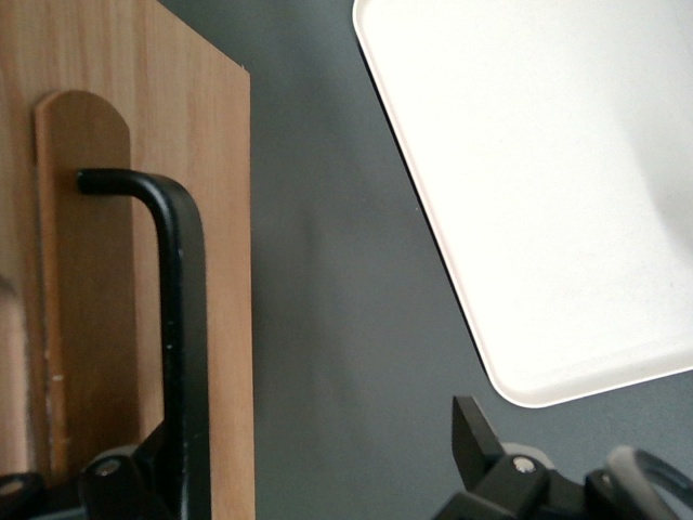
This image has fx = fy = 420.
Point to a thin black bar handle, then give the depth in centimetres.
179,324, 11.0 cm
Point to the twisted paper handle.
Can't see any twisted paper handle
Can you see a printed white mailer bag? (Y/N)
N
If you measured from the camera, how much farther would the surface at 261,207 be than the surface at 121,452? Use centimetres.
Around 29.3 cm
